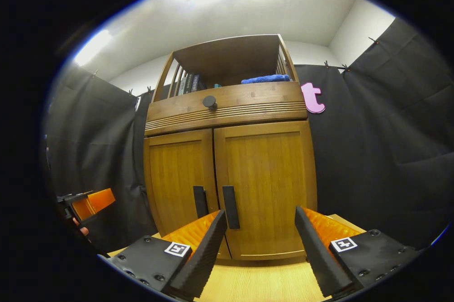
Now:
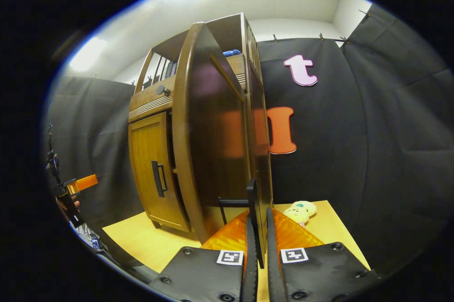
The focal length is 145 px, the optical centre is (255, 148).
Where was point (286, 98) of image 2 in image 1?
hidden
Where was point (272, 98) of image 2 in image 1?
hidden
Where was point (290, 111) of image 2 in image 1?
hidden
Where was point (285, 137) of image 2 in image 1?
hidden
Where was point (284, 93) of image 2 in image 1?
hidden
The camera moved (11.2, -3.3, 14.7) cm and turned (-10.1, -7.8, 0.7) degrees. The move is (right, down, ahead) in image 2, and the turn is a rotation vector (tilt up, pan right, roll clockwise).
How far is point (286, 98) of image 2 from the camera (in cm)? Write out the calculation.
In image 1: hidden, so can't triangulate
Depth ≈ 41.1 cm
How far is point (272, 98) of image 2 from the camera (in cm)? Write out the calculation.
In image 1: hidden, so can't triangulate
Depth ≈ 41.4 cm
